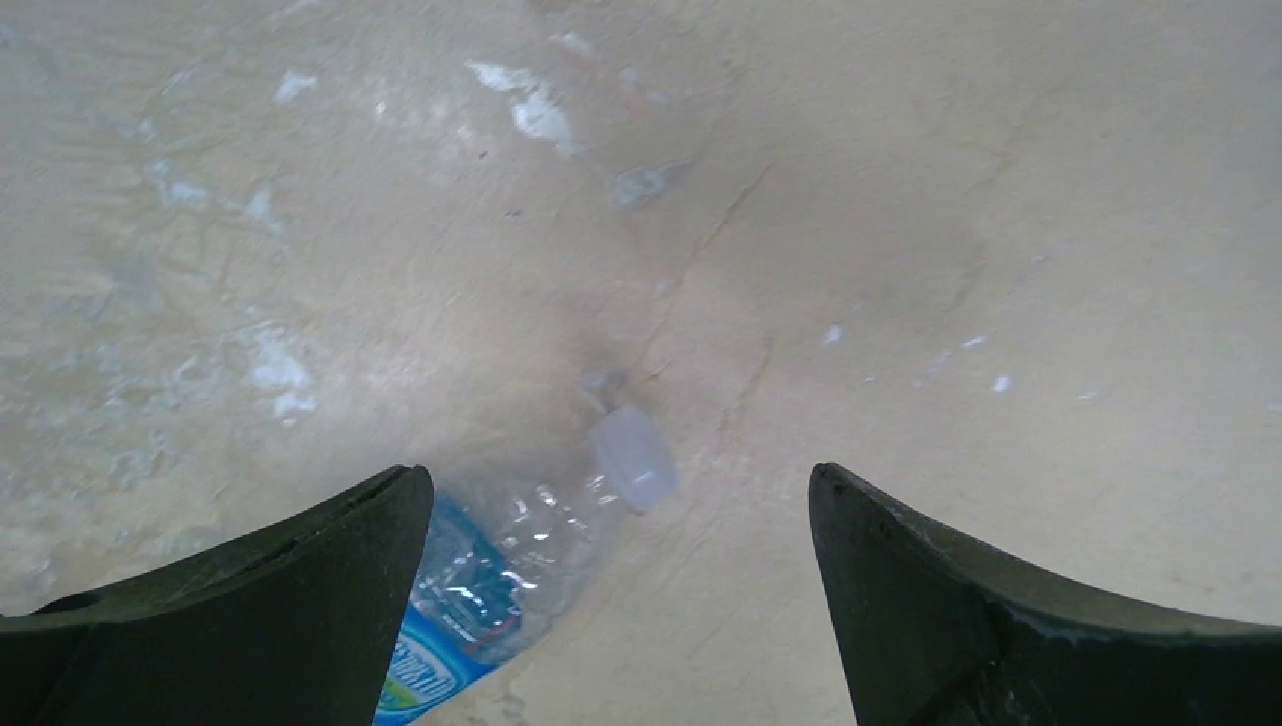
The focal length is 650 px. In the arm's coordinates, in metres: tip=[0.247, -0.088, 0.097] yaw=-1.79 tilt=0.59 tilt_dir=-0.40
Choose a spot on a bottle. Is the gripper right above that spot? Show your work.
Bottle: pixel (519, 530)
Going straight down, the gripper lands at: (598, 374)
Offset right in the image ≈ -0.030 m
Offset up in the image ≈ -0.061 m
Image right, in the arm's axes = (cos(yaw), sin(yaw)) = (cos(-1.79), sin(-1.79)) = (-0.217, -0.976)
Image up, in the arm's axes = (-sin(yaw), cos(yaw)) = (0.976, -0.217)
Move = offset right × image right + offset up × image up = -0.030 × (-0.217, -0.976) + (-0.061) × (0.976, -0.217) = (-0.053, 0.043) m
Goal = tip + move = (0.247, -0.088) + (-0.053, 0.043) = (0.194, -0.045) m
Length of the move = √((-0.053)² + 0.043²) = 0.068 m
Lined up (within 0.02 m)? 0.068 ≥ 0.02, so no
